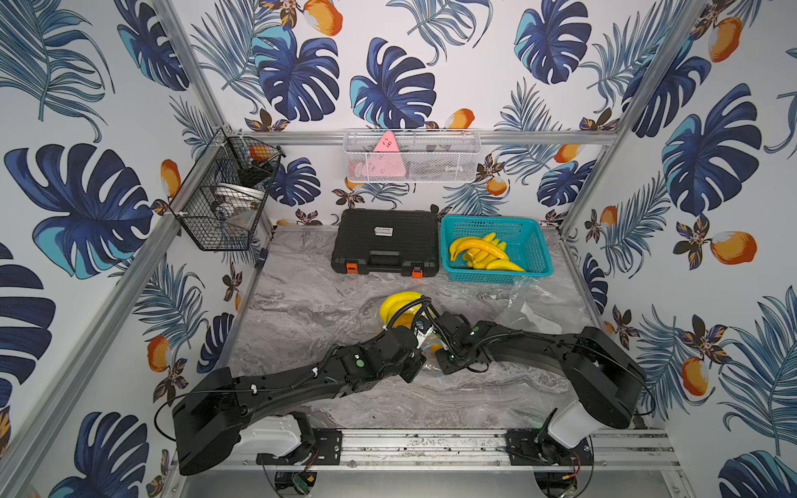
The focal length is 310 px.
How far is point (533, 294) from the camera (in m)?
1.04
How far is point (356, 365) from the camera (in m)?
0.58
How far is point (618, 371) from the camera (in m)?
0.48
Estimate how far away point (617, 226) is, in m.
0.97
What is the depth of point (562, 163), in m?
1.05
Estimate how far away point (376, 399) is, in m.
0.84
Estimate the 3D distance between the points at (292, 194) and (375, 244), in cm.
37.6
